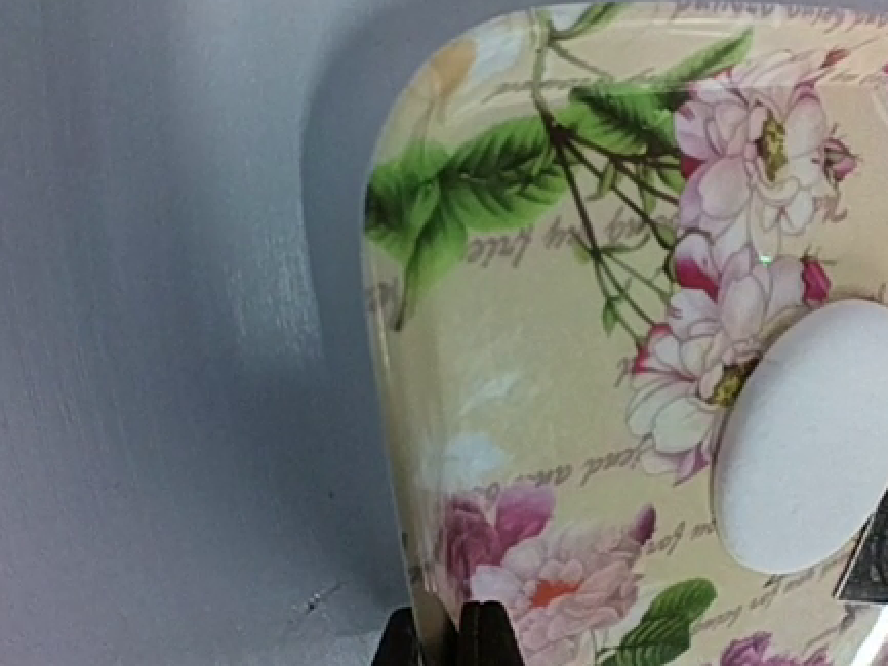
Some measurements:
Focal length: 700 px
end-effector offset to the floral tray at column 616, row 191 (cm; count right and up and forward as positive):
(+2.2, +5.8, +2.6)
